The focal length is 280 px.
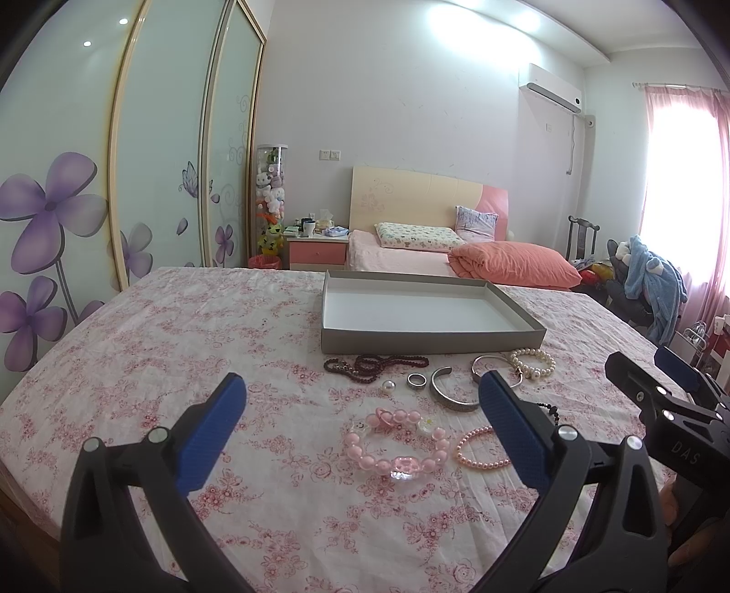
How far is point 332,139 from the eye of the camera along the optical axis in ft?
6.830

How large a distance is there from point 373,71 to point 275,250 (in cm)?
179.6

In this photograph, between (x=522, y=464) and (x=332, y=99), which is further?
(x=332, y=99)

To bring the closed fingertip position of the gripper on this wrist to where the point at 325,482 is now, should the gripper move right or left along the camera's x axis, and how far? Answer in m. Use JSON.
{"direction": "left", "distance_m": 0.029}

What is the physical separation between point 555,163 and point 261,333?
3299 millimetres

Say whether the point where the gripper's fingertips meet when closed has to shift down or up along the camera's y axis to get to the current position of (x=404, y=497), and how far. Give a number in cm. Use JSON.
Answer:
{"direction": "down", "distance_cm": 11.5}

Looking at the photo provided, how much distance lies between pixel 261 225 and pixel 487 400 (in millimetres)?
2290

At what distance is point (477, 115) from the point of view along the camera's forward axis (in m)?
2.053

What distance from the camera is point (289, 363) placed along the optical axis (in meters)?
0.308

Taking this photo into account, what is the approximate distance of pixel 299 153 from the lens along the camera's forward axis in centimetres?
209.8

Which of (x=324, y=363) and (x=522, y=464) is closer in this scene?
(x=522, y=464)

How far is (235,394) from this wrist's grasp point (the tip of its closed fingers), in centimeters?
6.0

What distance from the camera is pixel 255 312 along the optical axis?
16.08 inches

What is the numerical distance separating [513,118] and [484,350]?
2.846 metres

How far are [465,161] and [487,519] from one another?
2.662m

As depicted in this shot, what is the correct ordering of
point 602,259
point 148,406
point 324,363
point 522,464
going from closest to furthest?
point 522,464
point 148,406
point 324,363
point 602,259

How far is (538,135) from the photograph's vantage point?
7.002 feet

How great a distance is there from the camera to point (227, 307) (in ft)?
1.342

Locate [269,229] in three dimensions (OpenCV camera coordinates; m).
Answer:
(-0.758, -0.554, 2.133)

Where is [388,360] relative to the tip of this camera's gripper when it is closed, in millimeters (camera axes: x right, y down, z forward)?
(30, 40, 198)

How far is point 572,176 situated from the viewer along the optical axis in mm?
2329

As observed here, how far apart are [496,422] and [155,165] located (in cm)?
138.6

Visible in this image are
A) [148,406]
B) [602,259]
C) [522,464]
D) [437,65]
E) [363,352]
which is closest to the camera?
[522,464]

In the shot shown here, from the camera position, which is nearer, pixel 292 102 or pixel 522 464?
pixel 522 464

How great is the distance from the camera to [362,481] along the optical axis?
7.17 inches

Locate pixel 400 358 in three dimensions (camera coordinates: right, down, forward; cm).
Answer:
(4.5, 7.4, 33.5)

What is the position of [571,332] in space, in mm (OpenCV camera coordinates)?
(399, 67, 427)
